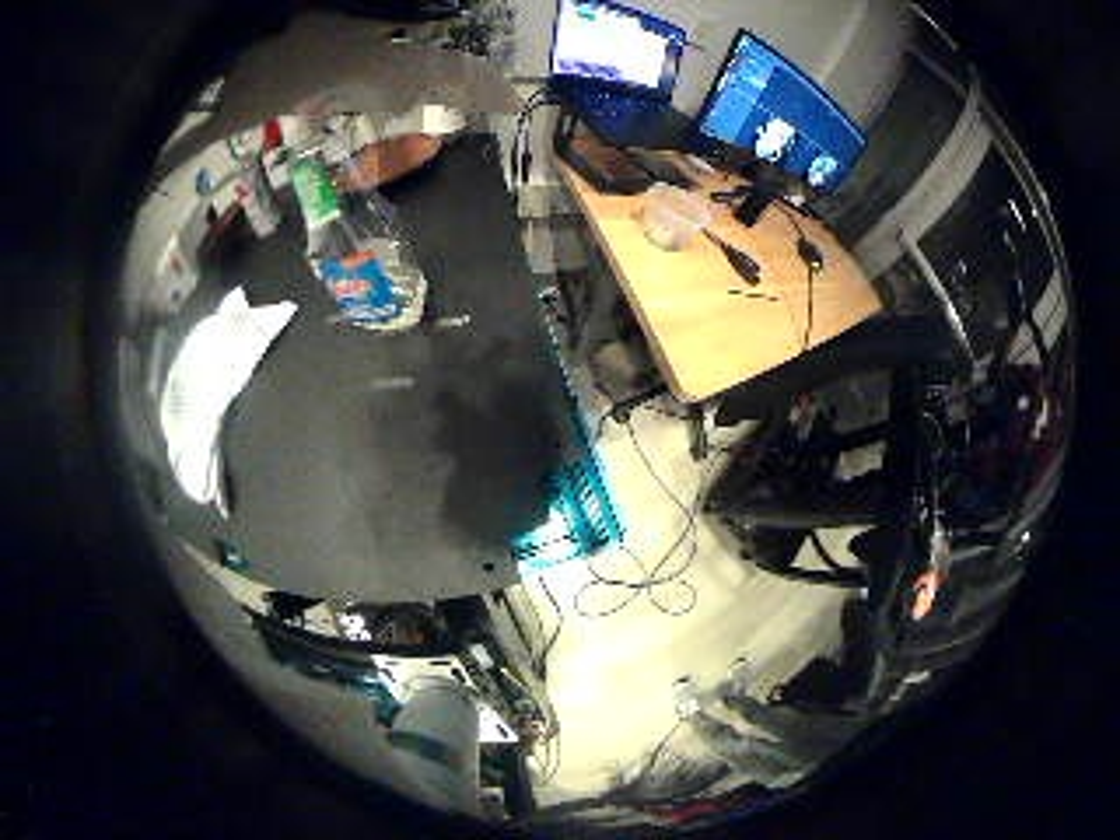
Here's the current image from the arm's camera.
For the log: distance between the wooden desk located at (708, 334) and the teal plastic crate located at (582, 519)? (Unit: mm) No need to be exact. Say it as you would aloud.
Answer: Three hundred one millimetres
